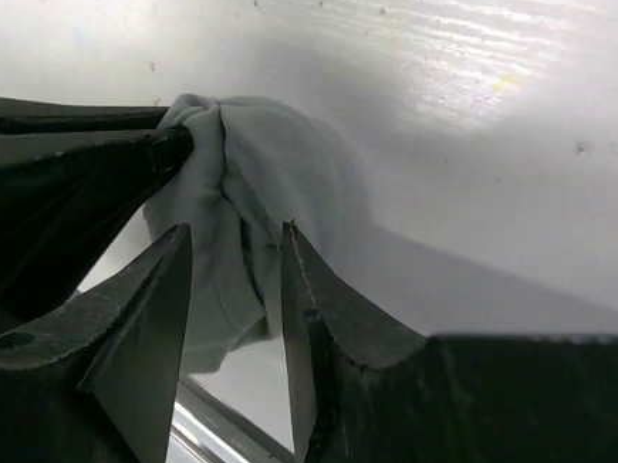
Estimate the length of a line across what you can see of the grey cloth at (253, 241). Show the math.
Actual span ~ 8.1 cm
Opposite edges: (219, 101), (276, 334)
Span in pixels = sqrt((276 - 219)**2 + (334 - 101)**2) = 240 px
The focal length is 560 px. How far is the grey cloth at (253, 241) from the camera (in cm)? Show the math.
Distance = focal length * actual span / span in pixels = 560 * 8.1 / 240 = 18.9 cm
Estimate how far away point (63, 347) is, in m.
0.07
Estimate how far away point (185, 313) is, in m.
0.14
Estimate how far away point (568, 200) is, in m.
0.13
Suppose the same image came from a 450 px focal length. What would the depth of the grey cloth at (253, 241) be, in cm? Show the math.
Distance = focal length * actual span / span in pixels = 450 * 8.1 / 240 = 15.2 cm
